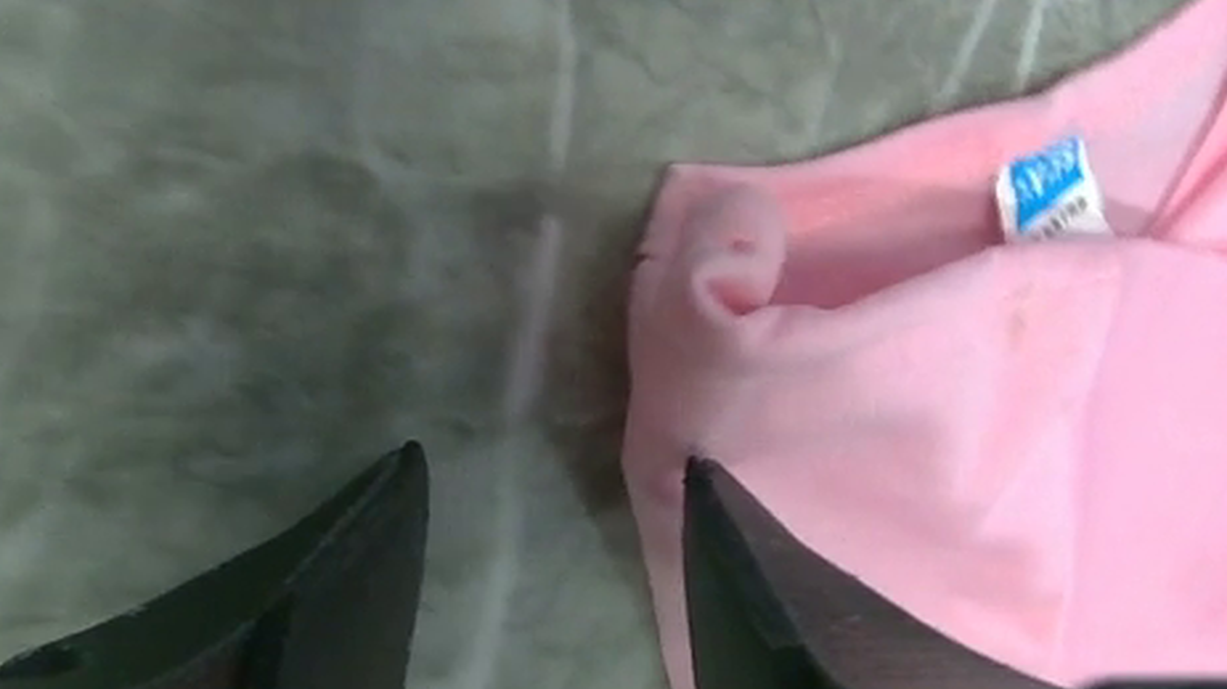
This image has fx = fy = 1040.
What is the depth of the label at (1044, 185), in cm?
20.8
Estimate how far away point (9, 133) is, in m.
0.115
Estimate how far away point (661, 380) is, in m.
0.161
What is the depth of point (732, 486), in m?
0.132
